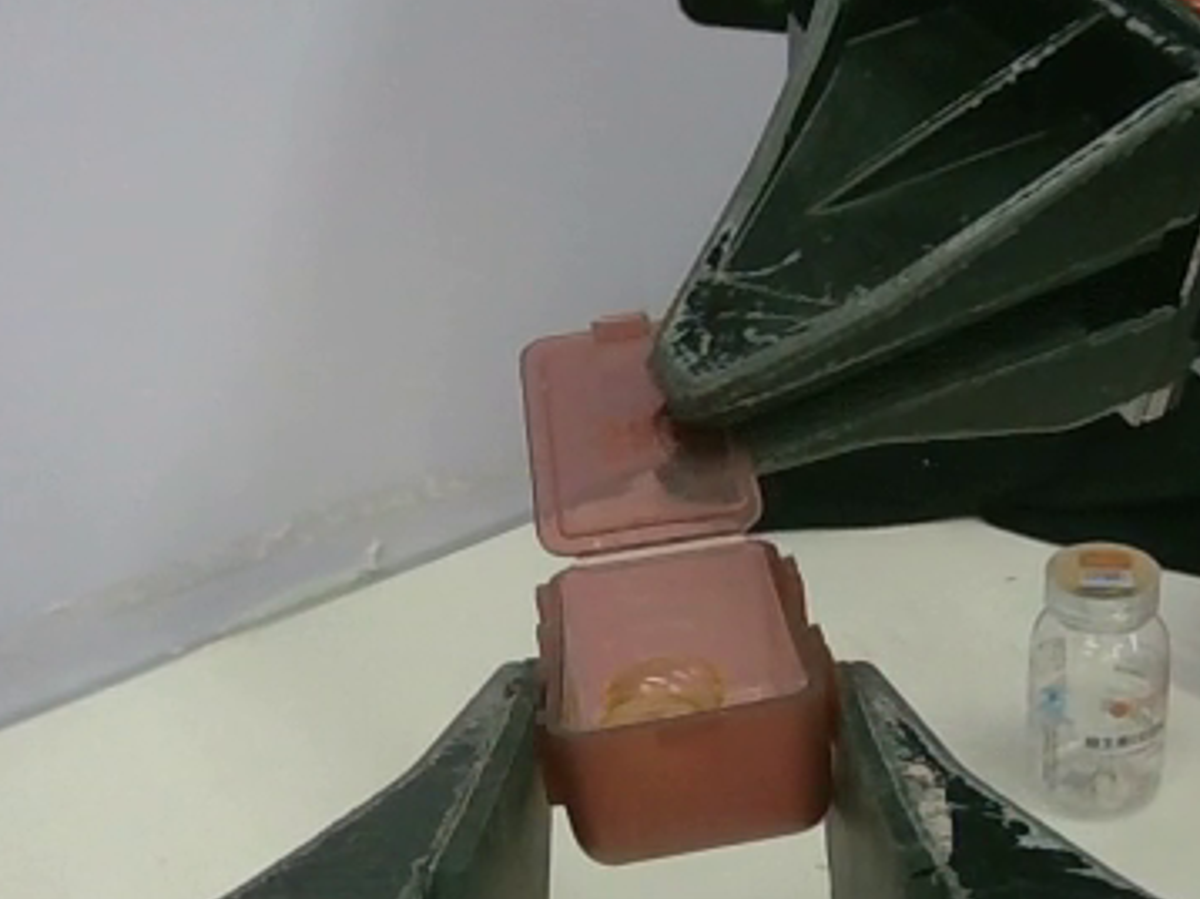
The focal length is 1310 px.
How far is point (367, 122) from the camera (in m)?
0.673
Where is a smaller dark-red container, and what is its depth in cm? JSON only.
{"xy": [729, 773], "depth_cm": 12.7}
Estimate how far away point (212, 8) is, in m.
0.611
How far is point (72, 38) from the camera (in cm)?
57.8
